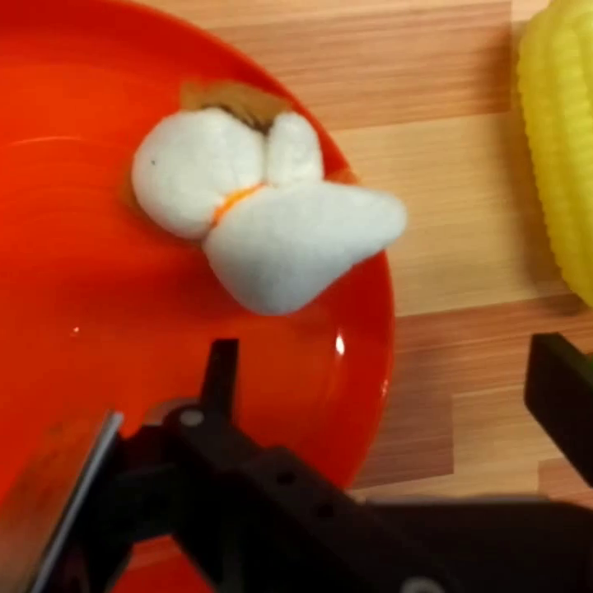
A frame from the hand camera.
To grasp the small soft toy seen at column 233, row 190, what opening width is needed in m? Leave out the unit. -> 0.040
